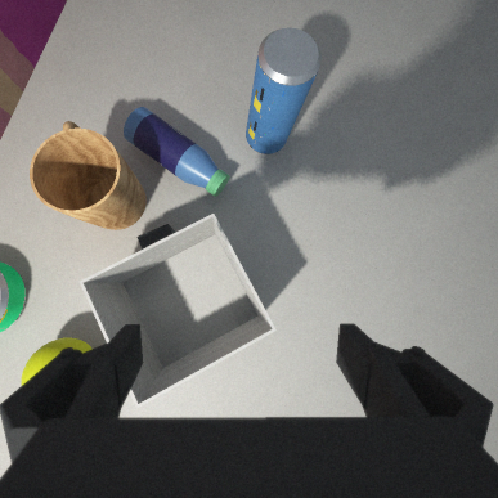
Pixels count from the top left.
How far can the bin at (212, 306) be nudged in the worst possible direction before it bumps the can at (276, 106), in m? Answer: 0.11
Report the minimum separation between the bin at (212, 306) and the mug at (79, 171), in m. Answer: 0.05
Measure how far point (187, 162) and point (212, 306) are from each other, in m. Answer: 0.17
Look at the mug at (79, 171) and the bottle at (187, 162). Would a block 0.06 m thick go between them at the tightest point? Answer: No
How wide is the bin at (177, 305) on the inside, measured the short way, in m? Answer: 0.11
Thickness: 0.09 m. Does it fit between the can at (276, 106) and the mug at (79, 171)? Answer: Yes
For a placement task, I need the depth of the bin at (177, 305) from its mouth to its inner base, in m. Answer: 0.09
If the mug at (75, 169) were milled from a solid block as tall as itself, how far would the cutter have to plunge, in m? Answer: 0.10
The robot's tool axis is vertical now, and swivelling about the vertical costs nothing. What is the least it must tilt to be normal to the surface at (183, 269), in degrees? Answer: 0
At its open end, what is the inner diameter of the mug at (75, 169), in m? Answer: 0.07
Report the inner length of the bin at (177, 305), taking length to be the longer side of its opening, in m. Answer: 0.12
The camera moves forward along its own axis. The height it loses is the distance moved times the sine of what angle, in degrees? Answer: 81
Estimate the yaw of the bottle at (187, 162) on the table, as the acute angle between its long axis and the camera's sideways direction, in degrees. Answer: 36
